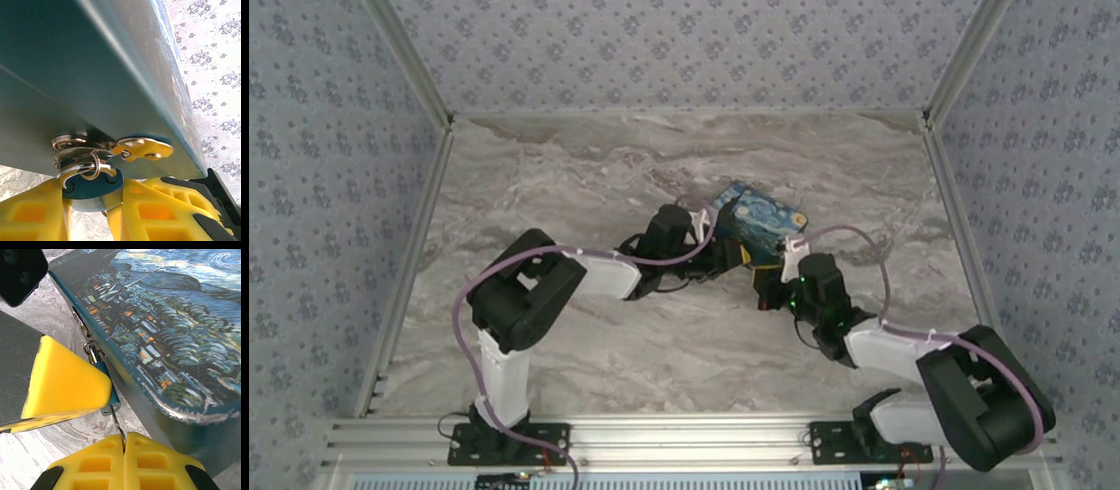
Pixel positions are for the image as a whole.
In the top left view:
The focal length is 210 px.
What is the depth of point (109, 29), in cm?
3.3
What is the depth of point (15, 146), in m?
0.083
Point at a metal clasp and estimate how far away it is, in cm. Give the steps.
Position in the image: (141, 148)
Endpoints: (111, 150), (171, 147)
Span in the image = √((171 - 111)² + (150 - 147)²) = 60 px
Actual span ≈ 2.0 cm
Depth = focal length · actual span / span in the image = 210 · 2.0 / 60 = 7.0 cm
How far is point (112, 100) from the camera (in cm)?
4.6
